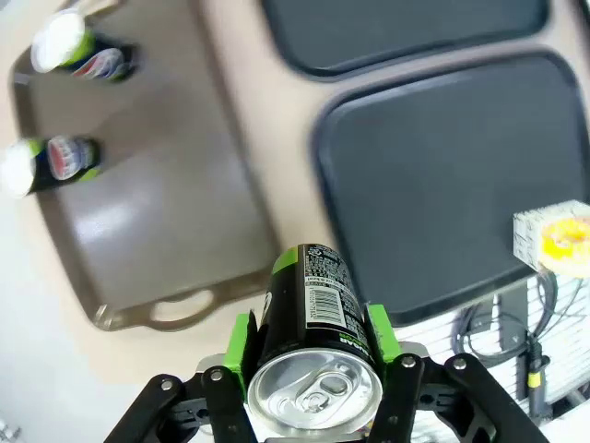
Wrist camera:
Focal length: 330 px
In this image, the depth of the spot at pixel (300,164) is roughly 329 millimeters.
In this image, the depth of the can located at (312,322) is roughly 122 millimeters.
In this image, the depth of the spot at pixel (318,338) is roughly 113 millimeters.
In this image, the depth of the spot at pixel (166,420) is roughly 88 millimeters.
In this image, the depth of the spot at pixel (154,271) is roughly 371 millimeters.
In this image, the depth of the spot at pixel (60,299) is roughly 404 millimeters.
